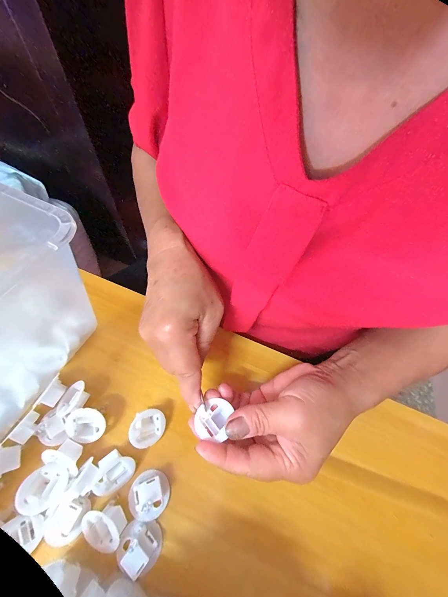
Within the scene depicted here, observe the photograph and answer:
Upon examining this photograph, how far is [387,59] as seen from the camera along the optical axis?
104 mm

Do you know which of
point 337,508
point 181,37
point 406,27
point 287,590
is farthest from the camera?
point 337,508

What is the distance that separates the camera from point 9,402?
0.210m

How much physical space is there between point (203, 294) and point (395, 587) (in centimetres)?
28.0

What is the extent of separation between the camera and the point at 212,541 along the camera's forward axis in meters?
0.191

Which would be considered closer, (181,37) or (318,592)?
(181,37)

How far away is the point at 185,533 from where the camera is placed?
0.628 feet

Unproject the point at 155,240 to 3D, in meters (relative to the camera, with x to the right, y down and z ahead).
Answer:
(-0.063, -0.053, 0.213)

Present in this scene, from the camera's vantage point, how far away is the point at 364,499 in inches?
8.43

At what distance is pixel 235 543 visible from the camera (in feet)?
0.631

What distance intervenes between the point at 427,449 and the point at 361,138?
0.301 meters

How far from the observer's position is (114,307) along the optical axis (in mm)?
294

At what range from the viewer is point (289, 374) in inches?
8.44

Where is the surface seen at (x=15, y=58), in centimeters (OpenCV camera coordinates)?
(-38.6, -44.5, 42.9)

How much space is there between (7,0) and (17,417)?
2.052ft

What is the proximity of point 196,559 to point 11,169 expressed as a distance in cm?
97.6

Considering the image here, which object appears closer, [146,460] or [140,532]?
[140,532]

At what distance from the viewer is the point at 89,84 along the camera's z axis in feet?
1.608

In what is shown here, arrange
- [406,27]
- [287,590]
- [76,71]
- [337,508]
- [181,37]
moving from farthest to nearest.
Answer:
[76,71], [337,508], [287,590], [181,37], [406,27]

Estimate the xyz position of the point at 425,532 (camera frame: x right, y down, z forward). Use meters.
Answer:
(0.177, 0.205, 0.203)

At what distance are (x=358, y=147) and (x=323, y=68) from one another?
4.2 centimetres

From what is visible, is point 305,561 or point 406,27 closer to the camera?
point 406,27

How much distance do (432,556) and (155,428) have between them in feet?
0.861
